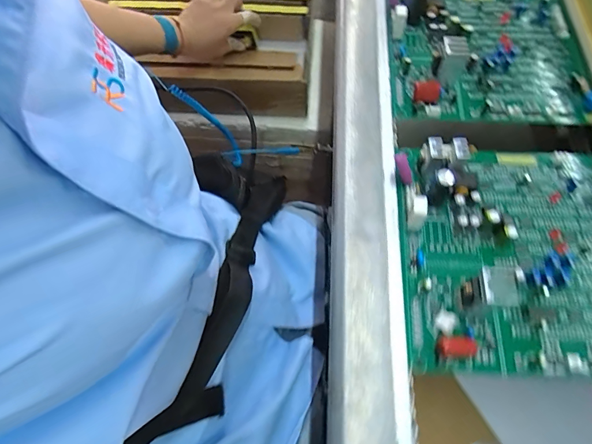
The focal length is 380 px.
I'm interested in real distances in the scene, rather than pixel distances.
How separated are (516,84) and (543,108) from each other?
0.037 m

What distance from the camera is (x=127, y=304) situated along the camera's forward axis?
0.687 feet

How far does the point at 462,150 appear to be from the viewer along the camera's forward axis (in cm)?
27.4

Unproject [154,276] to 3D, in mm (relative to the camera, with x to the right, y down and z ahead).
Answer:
(-82, 32, 225)

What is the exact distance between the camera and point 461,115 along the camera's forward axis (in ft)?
1.078

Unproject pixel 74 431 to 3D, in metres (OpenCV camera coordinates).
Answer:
(-0.125, 0.120, 0.217)

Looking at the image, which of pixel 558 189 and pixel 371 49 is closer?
pixel 558 189

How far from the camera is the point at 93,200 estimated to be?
19.0 cm

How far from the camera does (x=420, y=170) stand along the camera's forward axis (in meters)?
0.294

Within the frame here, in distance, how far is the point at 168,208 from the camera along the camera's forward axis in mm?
237

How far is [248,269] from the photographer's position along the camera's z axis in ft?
1.199

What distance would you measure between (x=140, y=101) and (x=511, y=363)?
0.285 metres

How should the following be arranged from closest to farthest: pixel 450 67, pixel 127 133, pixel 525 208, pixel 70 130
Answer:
1. pixel 70 130
2. pixel 127 133
3. pixel 525 208
4. pixel 450 67

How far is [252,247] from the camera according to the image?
0.384 m

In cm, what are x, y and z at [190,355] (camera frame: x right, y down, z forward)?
(-7.9, 10.2, 28.5)

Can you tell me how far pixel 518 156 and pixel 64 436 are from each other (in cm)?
37.0

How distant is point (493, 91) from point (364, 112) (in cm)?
12.6

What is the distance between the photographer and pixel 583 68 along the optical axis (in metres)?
0.347

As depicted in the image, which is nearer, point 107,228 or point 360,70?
point 107,228

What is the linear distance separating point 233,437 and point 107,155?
0.784 feet

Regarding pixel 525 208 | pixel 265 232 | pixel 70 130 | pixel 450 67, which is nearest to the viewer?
pixel 70 130

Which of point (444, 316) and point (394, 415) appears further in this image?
point (444, 316)

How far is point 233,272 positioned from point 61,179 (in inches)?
7.33
